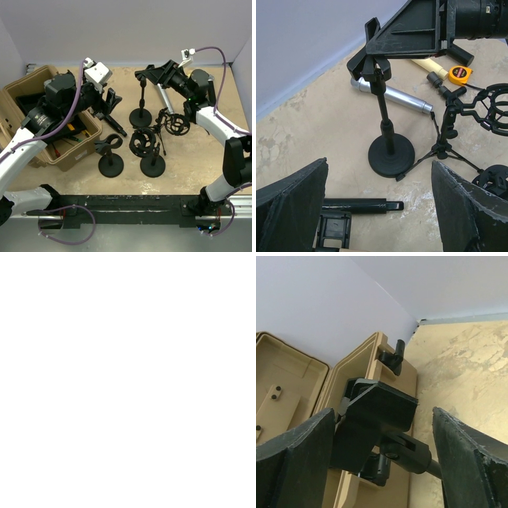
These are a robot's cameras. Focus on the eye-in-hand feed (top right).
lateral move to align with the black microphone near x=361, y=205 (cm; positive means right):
-5.3
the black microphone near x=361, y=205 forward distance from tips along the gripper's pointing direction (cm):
10.6
